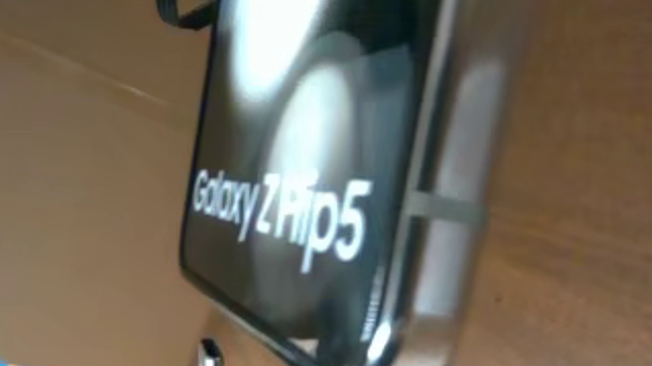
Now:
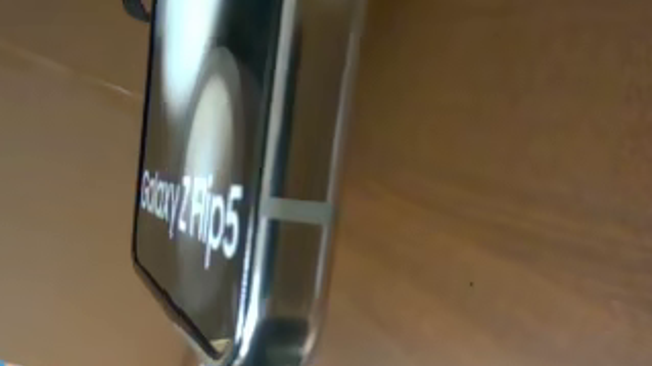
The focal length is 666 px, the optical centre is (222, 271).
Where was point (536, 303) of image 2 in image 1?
[568, 321]
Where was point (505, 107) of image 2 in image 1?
[536, 118]
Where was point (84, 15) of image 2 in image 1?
[102, 15]
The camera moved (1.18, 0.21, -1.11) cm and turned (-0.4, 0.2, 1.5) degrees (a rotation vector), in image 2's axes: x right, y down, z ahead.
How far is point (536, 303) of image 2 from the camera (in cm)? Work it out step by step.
Same point in image 1: (568, 321)
Lens distortion: small
With the camera's turn undone = (568, 321) rotated by (0.4, -0.2, -1.5) degrees = (566, 307)
Disparity in x = 566 - 536 = 30 px
Pixels from centre = 566 - 222 = 344 px
Depth = (focal length × move right - pixels from centre × move ahead) / disparity = (666 × 1.18 - 344 × (-1.11)) / 30 = (785.88 - (-381.84)) / 30 = 1167.72 / 30 = 38.9 cm
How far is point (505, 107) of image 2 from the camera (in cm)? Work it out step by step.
Same point in image 1: (536, 118)
Lens distortion: small
With the camera's turn undone = (536, 118) rotated by (0.4, -0.2, -1.5) degrees = (530, 105)
Disparity in x = 530 - 505 = 25 px
Pixels from centre = 530 - 222 = 308 px
Depth = (focal length × move right - pixels from centre × move ahead) / disparity = (666 × 1.18 - 308 × (-1.11)) / 25 = (785.88 - (-341.88)) / 25 = 1127.76 / 25 = 45.1 cm
